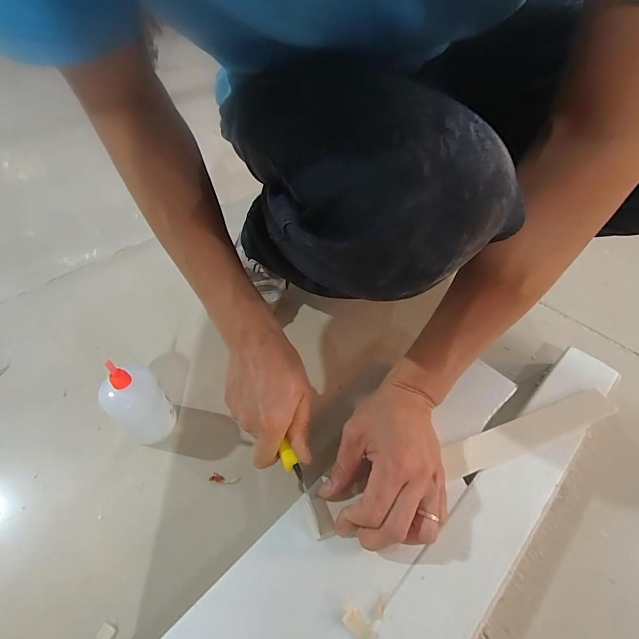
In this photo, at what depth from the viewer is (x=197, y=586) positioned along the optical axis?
0.31 m

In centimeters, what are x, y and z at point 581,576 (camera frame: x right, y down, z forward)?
(23.7, 23.2, 32.2)

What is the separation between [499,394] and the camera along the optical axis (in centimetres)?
39.9

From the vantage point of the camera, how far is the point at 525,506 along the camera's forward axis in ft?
1.06

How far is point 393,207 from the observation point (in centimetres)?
17.9

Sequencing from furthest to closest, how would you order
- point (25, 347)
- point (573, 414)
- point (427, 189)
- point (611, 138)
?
point (25, 347) → point (573, 414) → point (611, 138) → point (427, 189)

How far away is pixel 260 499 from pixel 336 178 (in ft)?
1.04

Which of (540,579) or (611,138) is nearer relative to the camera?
(611,138)

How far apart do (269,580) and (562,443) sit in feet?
1.01

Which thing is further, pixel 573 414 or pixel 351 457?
pixel 573 414

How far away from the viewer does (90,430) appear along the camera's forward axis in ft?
1.33

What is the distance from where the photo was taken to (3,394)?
0.43 meters

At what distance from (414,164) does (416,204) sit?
1.9 cm

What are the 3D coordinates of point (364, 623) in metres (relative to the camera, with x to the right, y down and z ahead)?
(0.034, 0.229, 0.266)

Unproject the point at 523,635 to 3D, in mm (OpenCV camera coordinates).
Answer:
(168, 260, 293)

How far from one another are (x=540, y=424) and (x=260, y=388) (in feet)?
0.95

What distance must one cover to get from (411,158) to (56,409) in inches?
18.87

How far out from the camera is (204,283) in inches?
12.95

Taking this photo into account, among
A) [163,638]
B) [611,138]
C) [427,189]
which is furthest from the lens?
[163,638]

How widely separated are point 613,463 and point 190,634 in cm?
44.1

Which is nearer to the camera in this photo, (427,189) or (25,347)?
(427,189)

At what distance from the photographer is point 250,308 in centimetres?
33.2

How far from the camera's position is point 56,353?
0.47m
